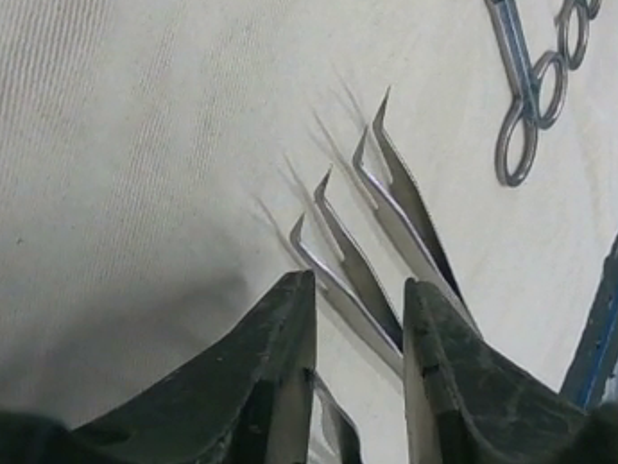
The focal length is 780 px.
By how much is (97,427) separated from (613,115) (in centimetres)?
32.2

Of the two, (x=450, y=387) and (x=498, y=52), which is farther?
(x=498, y=52)

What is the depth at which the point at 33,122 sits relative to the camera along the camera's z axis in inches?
4.33

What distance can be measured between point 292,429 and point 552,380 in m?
0.28

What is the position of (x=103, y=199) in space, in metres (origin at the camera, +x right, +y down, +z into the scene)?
(-0.032, -0.005, 0.123)

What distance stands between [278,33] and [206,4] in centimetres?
2.0

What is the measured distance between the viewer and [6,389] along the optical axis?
11.7 cm

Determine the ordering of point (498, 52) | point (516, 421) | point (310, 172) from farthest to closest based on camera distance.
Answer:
1. point (498, 52)
2. point (310, 172)
3. point (516, 421)

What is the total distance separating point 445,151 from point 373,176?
0.143 feet

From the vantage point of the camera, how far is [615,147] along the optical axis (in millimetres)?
363

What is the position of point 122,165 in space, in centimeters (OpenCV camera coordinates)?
(-2.9, -1.1, 12.5)

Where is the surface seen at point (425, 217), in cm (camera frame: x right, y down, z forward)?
(3.2, -0.4, 21.1)

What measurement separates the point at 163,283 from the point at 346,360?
72 mm

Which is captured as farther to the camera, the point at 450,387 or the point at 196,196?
the point at 196,196

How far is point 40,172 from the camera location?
0.11m

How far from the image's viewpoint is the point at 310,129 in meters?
0.16

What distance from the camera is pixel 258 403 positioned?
0.09 metres

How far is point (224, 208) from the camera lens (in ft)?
0.48

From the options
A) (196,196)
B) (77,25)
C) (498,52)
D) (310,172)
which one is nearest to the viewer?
(77,25)

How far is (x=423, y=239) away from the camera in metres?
0.21

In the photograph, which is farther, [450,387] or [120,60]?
[120,60]

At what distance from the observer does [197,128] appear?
0.14m

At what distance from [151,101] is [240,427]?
0.07 metres
